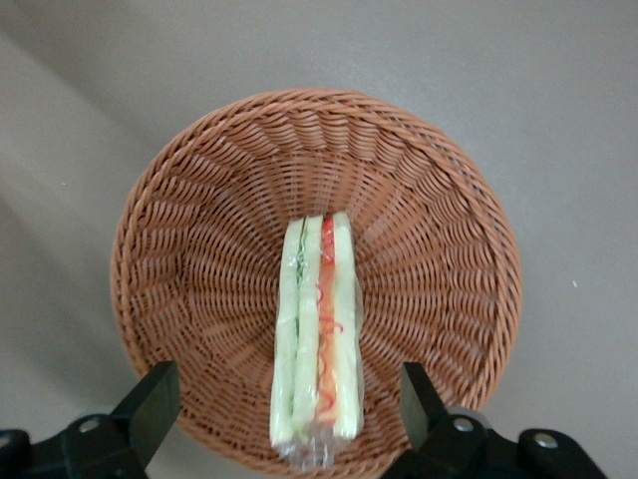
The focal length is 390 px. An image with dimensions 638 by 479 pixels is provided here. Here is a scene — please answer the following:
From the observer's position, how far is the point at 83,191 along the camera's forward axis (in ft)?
1.08

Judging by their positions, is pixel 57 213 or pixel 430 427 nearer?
pixel 430 427

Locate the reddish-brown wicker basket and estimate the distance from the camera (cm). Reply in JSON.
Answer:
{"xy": [199, 250], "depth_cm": 32.1}

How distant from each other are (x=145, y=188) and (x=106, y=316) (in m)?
0.15

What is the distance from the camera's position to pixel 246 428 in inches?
12.54

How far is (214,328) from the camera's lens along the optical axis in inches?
13.03

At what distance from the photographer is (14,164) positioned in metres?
0.33

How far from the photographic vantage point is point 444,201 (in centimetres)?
27.5

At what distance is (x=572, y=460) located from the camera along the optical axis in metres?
0.09

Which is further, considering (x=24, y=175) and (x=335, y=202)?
(x=24, y=175)

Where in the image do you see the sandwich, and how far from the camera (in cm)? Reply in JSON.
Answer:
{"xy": [317, 329], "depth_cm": 23.7}

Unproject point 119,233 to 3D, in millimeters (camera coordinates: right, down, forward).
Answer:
(-146, -8, 278)

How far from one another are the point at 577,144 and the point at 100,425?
0.34 meters

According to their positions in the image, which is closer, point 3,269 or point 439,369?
point 439,369

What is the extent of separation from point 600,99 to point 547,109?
0.04 m

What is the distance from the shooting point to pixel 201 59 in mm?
299

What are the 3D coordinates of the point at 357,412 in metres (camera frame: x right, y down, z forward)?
(0.020, 0.095, 0.218)

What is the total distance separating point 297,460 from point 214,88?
0.27m

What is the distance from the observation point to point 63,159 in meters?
0.32
